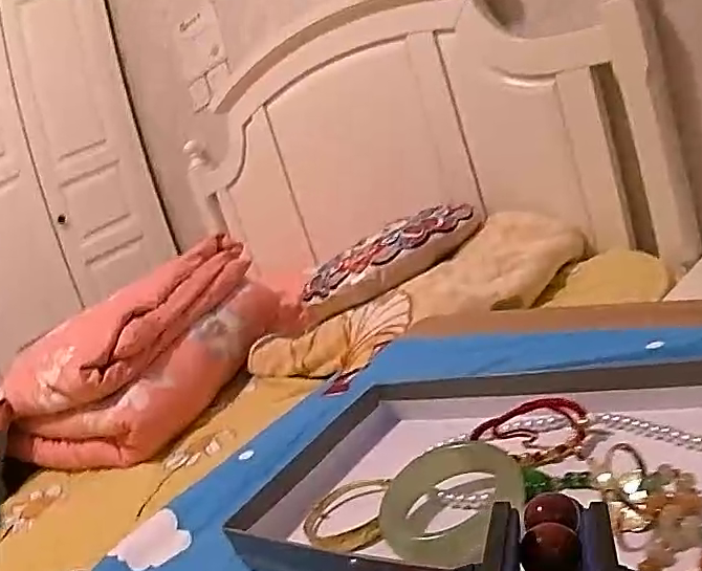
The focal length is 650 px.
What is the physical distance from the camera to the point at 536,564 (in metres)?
0.10

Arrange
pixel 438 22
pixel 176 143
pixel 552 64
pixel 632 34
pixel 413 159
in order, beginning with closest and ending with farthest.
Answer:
pixel 632 34 → pixel 552 64 → pixel 438 22 → pixel 413 159 → pixel 176 143

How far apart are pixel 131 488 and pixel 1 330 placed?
1.38 meters

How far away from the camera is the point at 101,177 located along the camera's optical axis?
235.5 cm

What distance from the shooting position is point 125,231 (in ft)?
7.92

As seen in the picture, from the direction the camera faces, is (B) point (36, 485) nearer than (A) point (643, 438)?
No

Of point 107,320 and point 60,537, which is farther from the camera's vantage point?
point 107,320

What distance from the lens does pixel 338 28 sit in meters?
1.46

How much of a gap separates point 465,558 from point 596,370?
5.84 inches

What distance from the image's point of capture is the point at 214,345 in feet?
4.29

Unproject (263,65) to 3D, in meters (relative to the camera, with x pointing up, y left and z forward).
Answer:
(0.590, 0.264, 1.685)

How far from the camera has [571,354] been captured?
17.65 inches

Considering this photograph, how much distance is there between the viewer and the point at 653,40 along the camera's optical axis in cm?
97.6

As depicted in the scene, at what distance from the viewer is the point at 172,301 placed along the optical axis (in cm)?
132.1

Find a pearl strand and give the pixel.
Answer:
(690, 446)

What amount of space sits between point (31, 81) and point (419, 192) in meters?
1.67

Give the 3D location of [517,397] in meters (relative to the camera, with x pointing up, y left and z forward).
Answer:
(-0.072, -0.106, 0.402)

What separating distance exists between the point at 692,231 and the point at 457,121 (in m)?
0.54
